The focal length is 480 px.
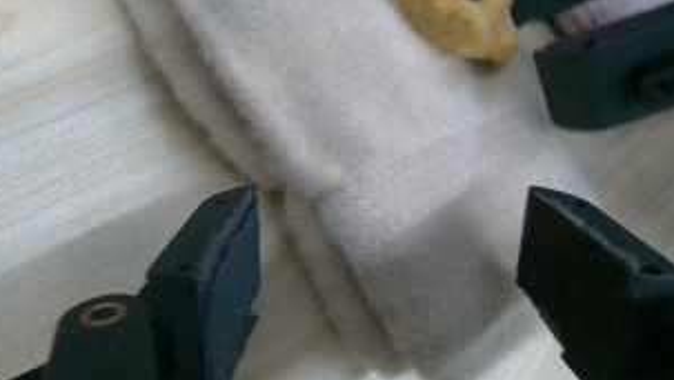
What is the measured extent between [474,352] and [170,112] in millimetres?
98

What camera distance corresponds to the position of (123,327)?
0.062 metres

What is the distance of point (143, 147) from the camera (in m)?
0.122

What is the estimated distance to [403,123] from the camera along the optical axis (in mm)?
119

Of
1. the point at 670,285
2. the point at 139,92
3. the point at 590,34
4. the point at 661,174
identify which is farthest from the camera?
the point at 661,174

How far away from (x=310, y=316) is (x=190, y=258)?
0.197 ft

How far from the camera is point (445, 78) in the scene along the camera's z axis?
5.03 inches

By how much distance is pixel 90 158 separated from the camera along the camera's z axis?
4.60 inches

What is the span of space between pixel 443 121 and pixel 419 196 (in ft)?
0.073

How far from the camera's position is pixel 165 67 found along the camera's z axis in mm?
128

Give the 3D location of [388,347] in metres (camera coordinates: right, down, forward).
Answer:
(0.013, 0.039, 0.119)

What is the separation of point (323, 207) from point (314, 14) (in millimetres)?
47

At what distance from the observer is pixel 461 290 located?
0.116 metres

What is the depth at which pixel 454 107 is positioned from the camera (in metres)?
0.127

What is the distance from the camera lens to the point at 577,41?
4.15 inches

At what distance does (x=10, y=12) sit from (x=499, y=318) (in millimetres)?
139

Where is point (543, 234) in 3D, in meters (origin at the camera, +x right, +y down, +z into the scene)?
(0.039, 0.008, 0.090)

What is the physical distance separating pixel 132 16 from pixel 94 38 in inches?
0.48

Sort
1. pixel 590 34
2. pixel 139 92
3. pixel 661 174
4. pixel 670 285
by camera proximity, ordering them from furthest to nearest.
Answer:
1. pixel 661 174
2. pixel 139 92
3. pixel 590 34
4. pixel 670 285

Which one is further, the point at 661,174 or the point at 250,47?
the point at 661,174

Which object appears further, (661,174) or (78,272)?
(661,174)

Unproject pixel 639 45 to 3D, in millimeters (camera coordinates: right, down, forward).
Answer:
(62, -30, 97)

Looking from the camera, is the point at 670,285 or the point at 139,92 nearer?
the point at 670,285
